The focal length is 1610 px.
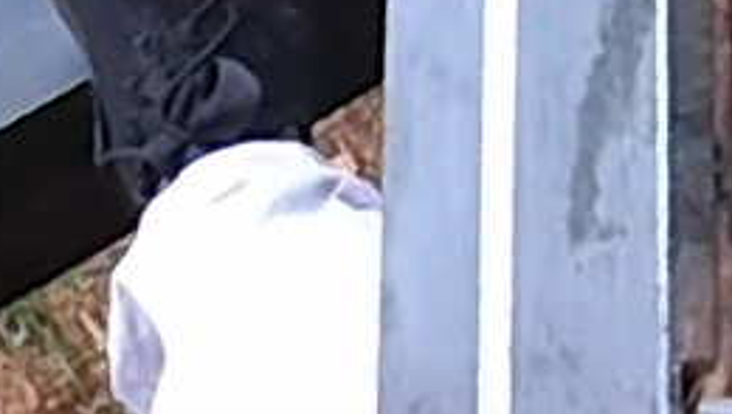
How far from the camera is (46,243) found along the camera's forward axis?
0.88 meters

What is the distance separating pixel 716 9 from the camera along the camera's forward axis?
0.19m

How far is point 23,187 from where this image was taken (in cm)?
87.8

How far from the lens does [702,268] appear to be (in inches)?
7.15

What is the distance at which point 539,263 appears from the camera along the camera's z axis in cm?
20.3

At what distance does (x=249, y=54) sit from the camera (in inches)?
25.91

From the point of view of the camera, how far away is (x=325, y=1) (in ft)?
2.27
